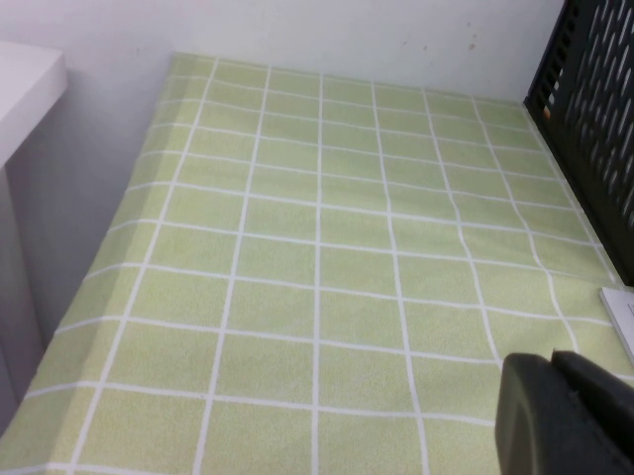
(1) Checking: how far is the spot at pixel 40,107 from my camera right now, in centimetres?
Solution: approx. 49.5cm
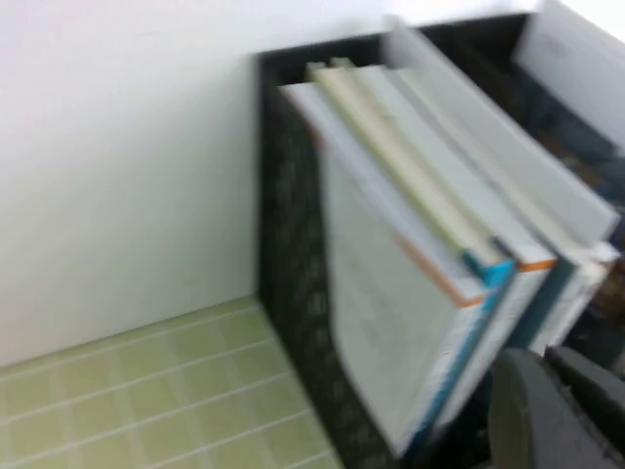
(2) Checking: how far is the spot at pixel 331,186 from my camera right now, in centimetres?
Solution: approx. 37.3cm
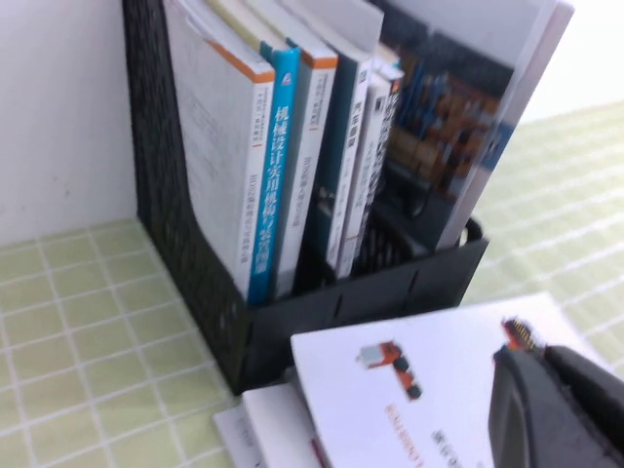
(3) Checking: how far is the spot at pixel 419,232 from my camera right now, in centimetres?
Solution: approx. 58.1cm
